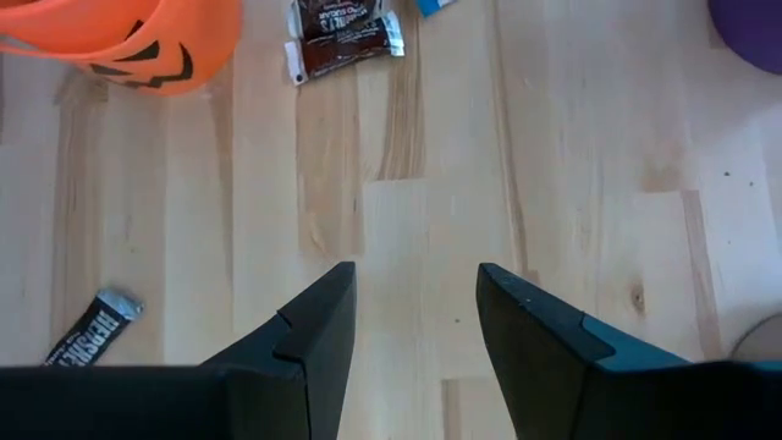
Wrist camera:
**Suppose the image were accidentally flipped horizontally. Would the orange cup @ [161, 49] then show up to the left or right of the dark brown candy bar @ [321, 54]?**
right

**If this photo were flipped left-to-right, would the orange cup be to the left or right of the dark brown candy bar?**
right

